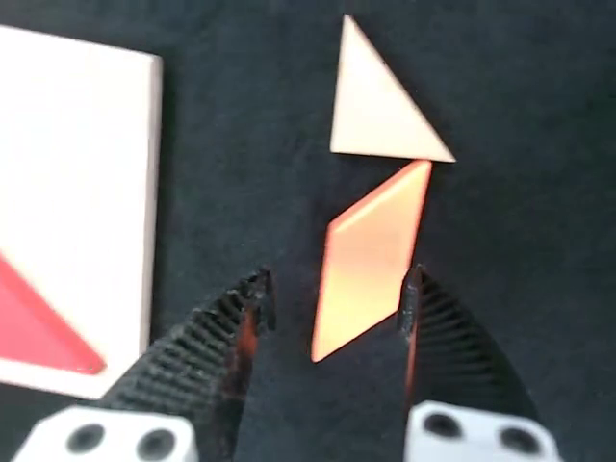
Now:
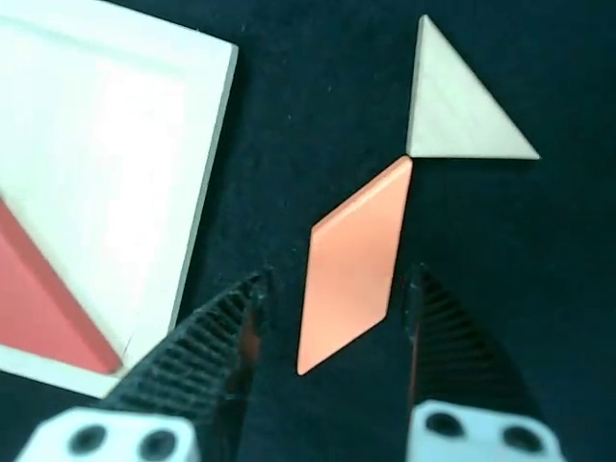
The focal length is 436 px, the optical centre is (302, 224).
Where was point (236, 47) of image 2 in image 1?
[159, 58]
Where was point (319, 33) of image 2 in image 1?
[235, 33]
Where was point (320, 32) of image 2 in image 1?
[236, 32]
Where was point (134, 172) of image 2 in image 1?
[85, 187]
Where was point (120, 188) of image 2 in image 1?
[76, 203]
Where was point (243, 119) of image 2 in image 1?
[179, 125]
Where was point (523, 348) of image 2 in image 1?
[484, 315]
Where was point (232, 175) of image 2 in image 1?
[177, 179]
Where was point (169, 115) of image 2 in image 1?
[108, 130]
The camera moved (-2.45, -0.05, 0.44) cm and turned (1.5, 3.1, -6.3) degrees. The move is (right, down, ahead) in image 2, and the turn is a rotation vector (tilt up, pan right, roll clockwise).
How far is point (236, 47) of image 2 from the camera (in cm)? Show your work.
Same point in image 1: (159, 58)
Lens distortion: small
Corrected for the turn = (159, 58) rotated by (-1.5, -3.1, 6.3) degrees = (153, 52)
Shift in x = 153 - 236 = -83 px
Pixels from centre = 153 - 302 = -149 px
Depth = (focal length × move right - pixels from centre × move ahead) / shift = (436 × (-2.45) - (-149) × 0.44) / (-83) = (-1068.2 - (-65.56)) / (-83) = -1002.64 / (-83) = 12.1 cm
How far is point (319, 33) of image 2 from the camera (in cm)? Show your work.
Same point in image 1: (235, 33)
Lens distortion: small
Corrected for the turn = (235, 33) rotated by (-1.5, -3.1, 6.3) degrees = (232, 37)
Shift in x = 232 - 319 = -87 px
Pixels from centre = 232 - 302 = -70 px
Depth = (focal length × move right - pixels from centre × move ahead) / shift = (436 × (-2.45) - (-70) × 0.44) / (-87) = (-1068.2 - (-30.8)) / (-87) = -1037.4 / (-87) = 11.9 cm
